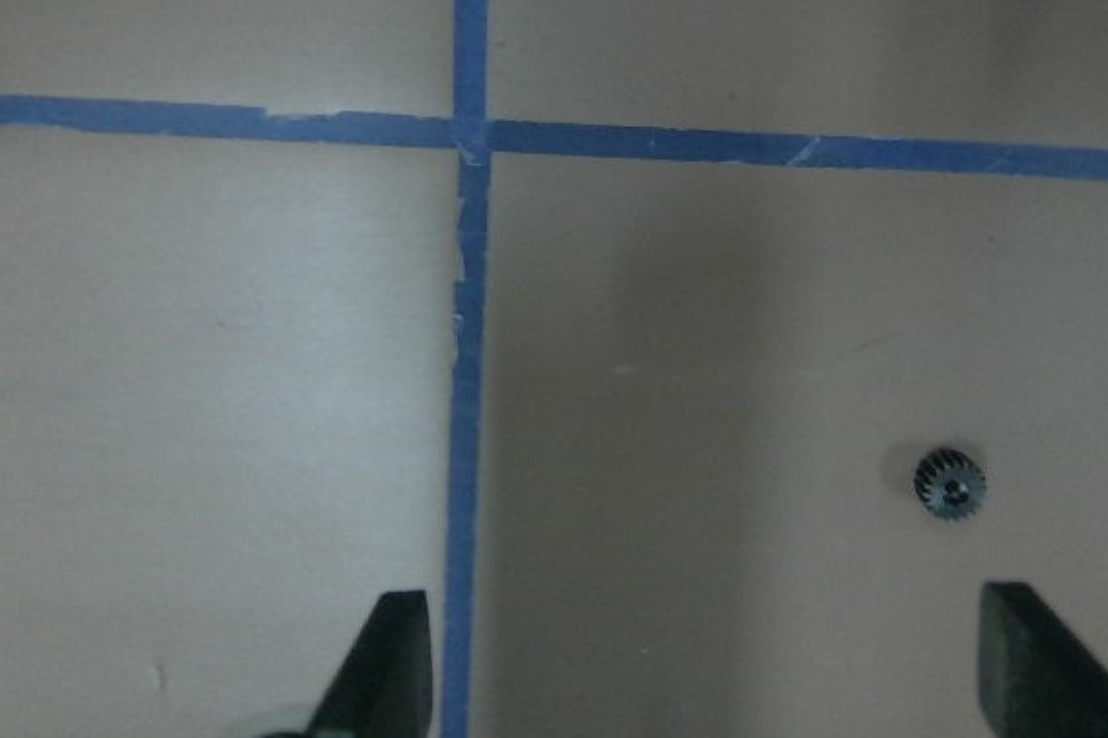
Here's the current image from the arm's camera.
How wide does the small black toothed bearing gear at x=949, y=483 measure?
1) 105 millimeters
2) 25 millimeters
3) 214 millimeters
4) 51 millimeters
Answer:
2
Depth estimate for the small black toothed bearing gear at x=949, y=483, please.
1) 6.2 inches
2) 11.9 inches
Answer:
2
